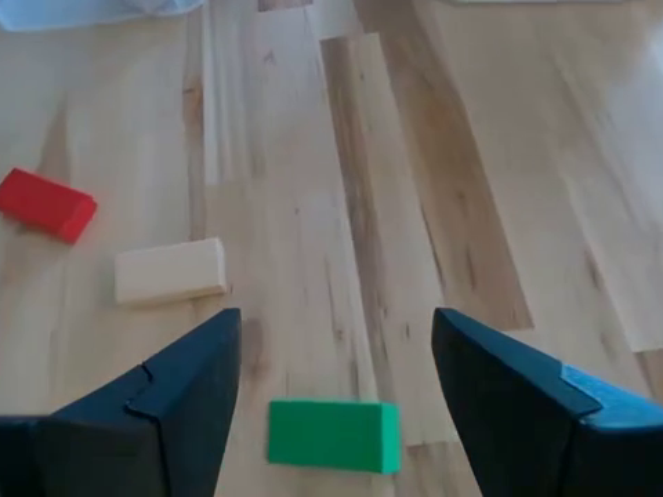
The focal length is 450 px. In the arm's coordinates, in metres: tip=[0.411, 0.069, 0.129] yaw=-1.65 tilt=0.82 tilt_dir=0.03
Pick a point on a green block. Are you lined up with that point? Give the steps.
Green block: at (332, 435)
Spot straight below the gripper: (351, 396)
Error right in the image ≈ -0.010 m
Error up in the image ≈ -0.018 m
Image right, in the arm's axes = (cos(yaw), sin(yaw)) = (cos(-1.65), sin(-1.65)) = (-0.079, -0.997)
Image up, in the arm's axes = (-sin(yaw), cos(yaw)) = (0.997, -0.079)
Move = error right * image right + error up * image up = -0.010 * (-0.079, -0.997) + (-0.018) * (0.997, -0.079) = (-0.017, 0.011) m
Goal = tip + move = (0.411, 0.069) + (-0.017, 0.011) = (0.394, 0.080) m
Distance to move = sqrt((-0.017)^2 + 0.011^2) = 0.02025 m
Lined up (within 0.02 m)? 0.02025 >= 0.02, so no
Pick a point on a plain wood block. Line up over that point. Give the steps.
Plain wood block: at (170, 271)
Spot straight below the gripper: (351, 396)
Error right in the image ≈ -0.099 m
Error up in the image ≈ 0.068 m
Image right, in the arm's axes = (cos(yaw), sin(yaw)) = (cos(-1.65), sin(-1.65)) = (-0.079, -0.997)
Image up, in the arm's axes = (-sin(yaw), cos(yaw)) = (0.997, -0.079)
Move = error right * image right + error up * image up = -0.099 * (-0.079, -0.997) + 0.068 * (0.997, -0.079) = (0.076, 0.093) m
Goal = tip + move = (0.411, 0.069) + (0.076, 0.093) = (0.487, 0.162) m
Distance to move = sqrt(0.076^2 + 0.093^2) = 0.120 m
Lined up before the move (within 0.02 m)? 0.120 >= 0.02, so no
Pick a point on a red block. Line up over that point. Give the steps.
Red block: at (43, 205)
Spot straight below the gripper: (351, 396)
Error right in the image ≈ -0.187 m
Error up in the image ≈ 0.116 m
Image right, in the arm's axes = (cos(yaw), sin(yaw)) = (cos(-1.65), sin(-1.65)) = (-0.079, -0.997)
Image up, in the arm's axes = (-sin(yaw), cos(yaw)) = (0.997, -0.079)
Move = error right * image right + error up * image up = -0.187 * (-0.079, -0.997) + 0.116 * (0.997, -0.079) = (0.130, 0.177) m
Goal = tip + move = (0.411, 0.069) + (0.130, 0.177) = (0.541, 0.246) m
Distance to move = sqrt(0.130^2 + 0.177^2) = 0.220 m
Lined up before the move (within 0.02 m)? 0.220 >= 0.02, so no
